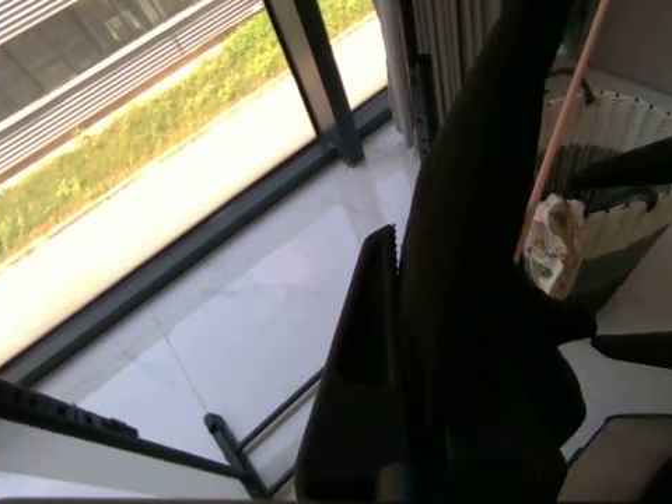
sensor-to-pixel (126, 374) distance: 110 centimetres
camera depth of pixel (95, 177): 291 centimetres
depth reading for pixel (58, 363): 114 centimetres
